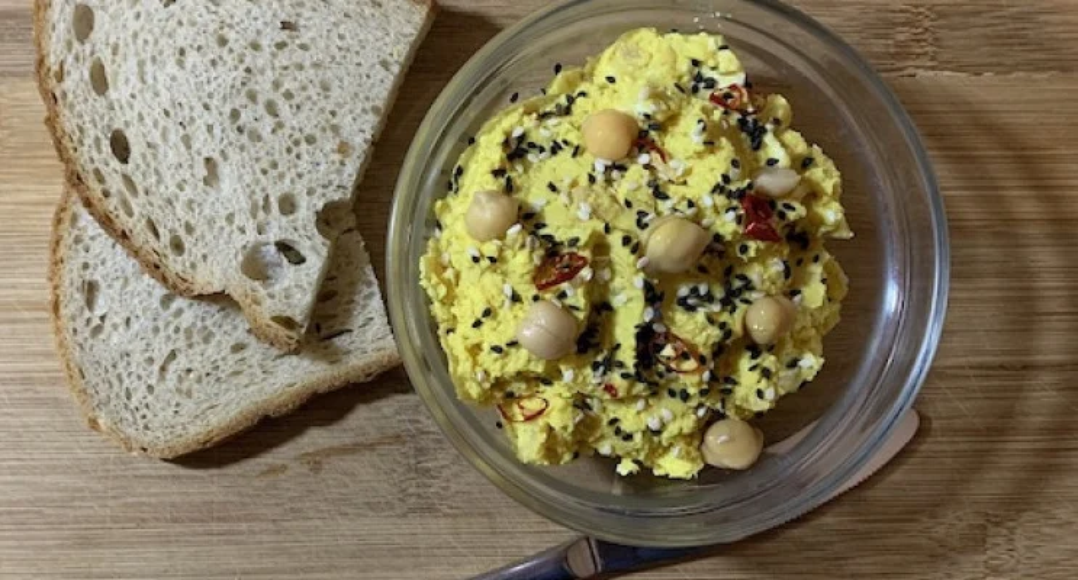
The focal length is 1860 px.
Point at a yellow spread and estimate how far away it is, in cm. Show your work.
Position in the image: (617, 282)
Edges: (534, 460), (734, 55)
Size in pixels = sqrt((734 - 534)^2 + (460 - 55)^2) = 452 px
Actual size ≈ 9.3 cm
Depth = focal length * actual size / size in pixels = 1860 * 9.3 / 452 = 38.3 cm
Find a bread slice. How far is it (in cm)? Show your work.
Position in the image: (196, 345)
Edges: (57, 334), (396, 360)
Size in pixels = sqrt((396 - 57)^2 + (360 - 334)^2) = 340 px
Actual size ≈ 8.0 cm
Depth = focal length * actual size / size in pixels = 1860 * 8.0 / 340 = 43.8 cm
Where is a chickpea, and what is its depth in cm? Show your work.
Position in the image: (675, 244)
Edges: (644, 254), (708, 234)
Size in pixels = sqrt((708 - 644)^2 + (254 - 234)^2) = 67 px
Actual size ≈ 1.3 cm
Depth = focal length * actual size / size in pixels = 1860 * 1.3 / 67 = 36.1 cm
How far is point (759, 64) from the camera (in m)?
0.43
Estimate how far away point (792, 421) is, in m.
0.42
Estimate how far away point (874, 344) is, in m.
0.42
